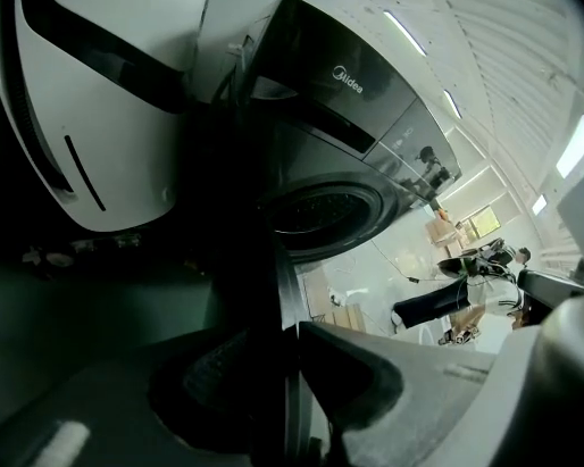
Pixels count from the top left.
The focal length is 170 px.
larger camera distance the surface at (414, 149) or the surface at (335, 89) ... the surface at (414, 149)
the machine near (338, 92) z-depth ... 17 cm
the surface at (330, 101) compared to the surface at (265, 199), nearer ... the surface at (330, 101)
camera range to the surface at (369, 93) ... 18 cm
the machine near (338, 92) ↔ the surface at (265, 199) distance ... 21 cm
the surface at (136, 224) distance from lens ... 42 cm
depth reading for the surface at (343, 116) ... 20 cm
